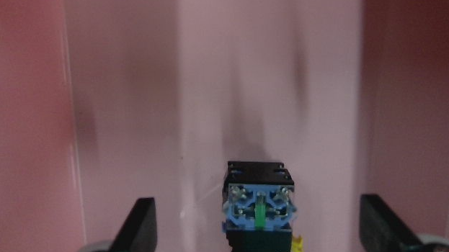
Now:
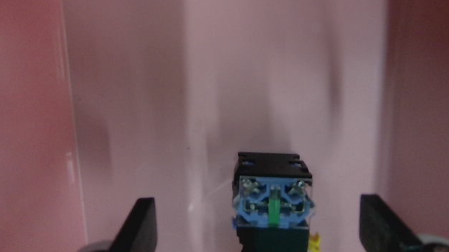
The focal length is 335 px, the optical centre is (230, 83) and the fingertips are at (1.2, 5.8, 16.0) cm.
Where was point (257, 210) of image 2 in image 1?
[244, 214]
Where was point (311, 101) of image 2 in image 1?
[294, 114]
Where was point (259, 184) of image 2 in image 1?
[246, 191]
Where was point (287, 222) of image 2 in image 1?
[272, 225]
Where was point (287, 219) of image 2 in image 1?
[272, 222]
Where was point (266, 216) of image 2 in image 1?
[253, 220]
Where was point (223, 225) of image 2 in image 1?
[214, 229]
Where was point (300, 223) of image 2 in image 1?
[283, 226]
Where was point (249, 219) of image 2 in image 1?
[237, 223]
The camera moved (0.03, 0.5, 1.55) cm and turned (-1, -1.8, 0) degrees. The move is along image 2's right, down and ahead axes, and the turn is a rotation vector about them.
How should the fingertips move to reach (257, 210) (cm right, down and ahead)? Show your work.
Match in image 1: (244, 214)
Lens distortion: small
Corrected for the turn = (244, 214) rotated by (1, 1.8, 0) degrees = (254, 208)
Parallax in x = 254 − 257 = -3 px, too small to triangulate
Estimated depth ≈ 15.0 cm
Right of the camera = (x − centre x) × depth ÷ focal length = (257 − 230) × 15.0 ÷ 335 = 1.2 cm
Down from the camera = (y − centre y) × depth ÷ focal length = (210 − 83) × 15.0 ÷ 335 = 5.7 cm
From the fingertips = (right, down, depth) − fingertips = (1.2, 5.7, 15.0) − (1.2, 5.8, 16.0) = (0.0, -0.1, -1.0) cm
Would closing now pinch that exact spot? yes
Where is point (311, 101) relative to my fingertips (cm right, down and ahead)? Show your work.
Match in image 1: (294, 114)
Lens distortion: small
Corrected for the turn = (294, 114) rotated by (1, 1.8, 0) degrees = (305, 108)
Parallax in y = 108 − 101 = 7 px, too small to triangulate
Estimated depth ≈ 16.9 cm
Right of the camera = (x − centre x) × depth ÷ focal length = (311 − 230) × 16.9 ÷ 335 = 4.1 cm
Down from the camera = (y − centre y) × depth ÷ focal length = (101 − 83) × 16.9 ÷ 335 = 0.9 cm
From the fingertips = (right, down, depth) − fingertips = (4.1, 0.9, 16.9) − (1.2, 5.8, 16.0) = (2.9, -4.9, 0.9) cm
Would closing now pinch that exact spot? no
